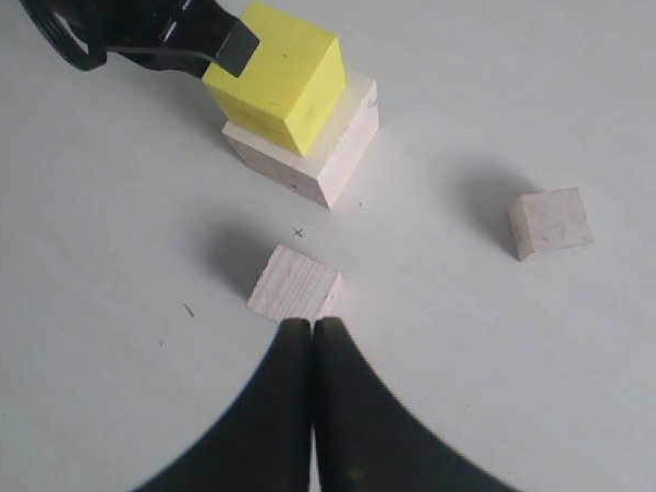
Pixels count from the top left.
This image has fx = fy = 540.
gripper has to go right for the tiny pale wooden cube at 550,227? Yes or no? yes
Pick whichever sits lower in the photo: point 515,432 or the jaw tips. point 515,432
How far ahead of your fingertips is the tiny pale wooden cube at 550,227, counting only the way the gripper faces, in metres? 0.231 metres
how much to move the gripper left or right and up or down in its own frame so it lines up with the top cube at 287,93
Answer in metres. left by 0.010 metres, up by 0.029 metres
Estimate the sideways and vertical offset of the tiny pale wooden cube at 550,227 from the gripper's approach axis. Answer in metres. right by 0.164 metres, down by 0.063 metres
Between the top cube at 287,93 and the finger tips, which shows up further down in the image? the finger tips
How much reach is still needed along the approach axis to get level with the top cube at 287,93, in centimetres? 20.6 centimetres
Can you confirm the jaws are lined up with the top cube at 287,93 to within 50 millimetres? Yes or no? yes
